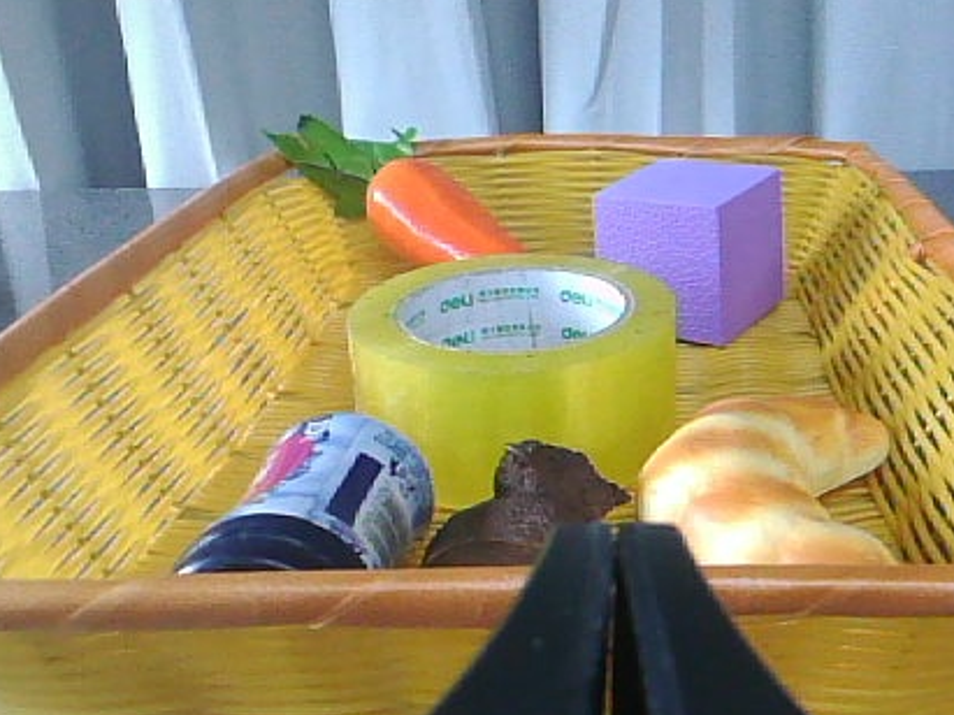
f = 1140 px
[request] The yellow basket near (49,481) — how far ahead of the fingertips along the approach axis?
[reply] 17.2 centimetres.
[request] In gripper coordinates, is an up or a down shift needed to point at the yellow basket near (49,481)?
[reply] Down.
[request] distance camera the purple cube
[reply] 45.1 centimetres.
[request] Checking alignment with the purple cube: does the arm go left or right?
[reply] Right.
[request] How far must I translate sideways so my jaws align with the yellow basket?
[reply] Left 15.3 centimetres.
